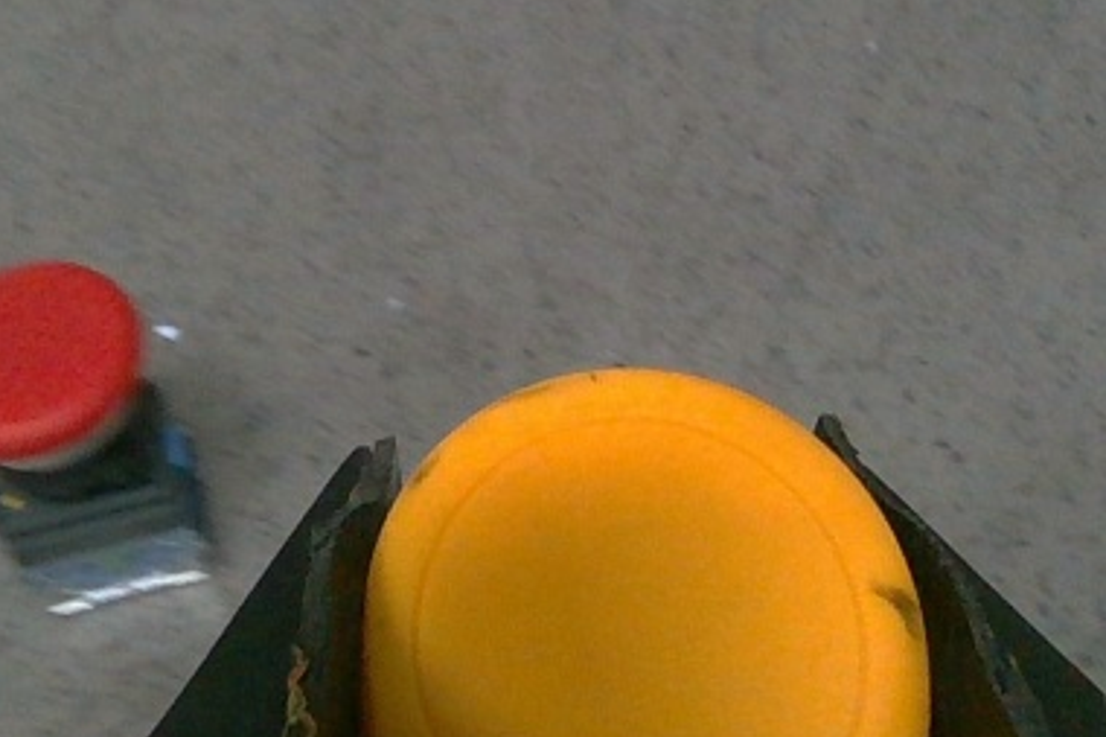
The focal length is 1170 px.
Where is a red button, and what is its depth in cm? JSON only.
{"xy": [27, 362], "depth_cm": 18.9}
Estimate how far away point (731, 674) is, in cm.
7.1
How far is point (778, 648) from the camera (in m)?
0.072
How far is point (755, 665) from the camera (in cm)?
7.2
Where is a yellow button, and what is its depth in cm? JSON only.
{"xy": [647, 677], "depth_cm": 7.2}
